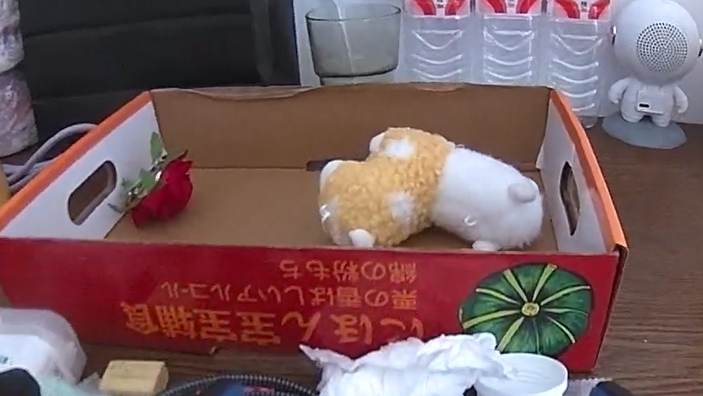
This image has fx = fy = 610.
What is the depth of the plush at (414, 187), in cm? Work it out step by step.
True span ~ 12.7 cm
Opposite edges: (320, 186), (540, 190)
Span in pixels = sqrt((540 - 320)**2 + (190 - 186)**2) = 220 px
Distance from the camera = focal length * true span / span in pixels = 610 * 12.7 / 220 = 35.2 cm
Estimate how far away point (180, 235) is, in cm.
39.6
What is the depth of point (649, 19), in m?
0.475
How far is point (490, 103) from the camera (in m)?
0.444
